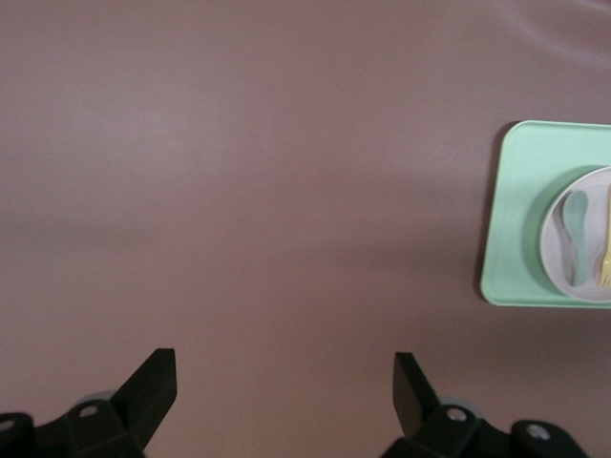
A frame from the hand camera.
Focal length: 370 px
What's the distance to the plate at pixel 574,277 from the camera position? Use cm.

About 53.5 centimetres.

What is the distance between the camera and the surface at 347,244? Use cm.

Approximately 52.5 centimetres.

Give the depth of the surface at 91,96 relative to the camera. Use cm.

Looks like 47.1 centimetres.

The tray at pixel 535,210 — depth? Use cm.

The tray at pixel 535,210 sits about 52.8 centimetres away.

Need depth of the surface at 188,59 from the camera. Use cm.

46.9 centimetres from the camera.

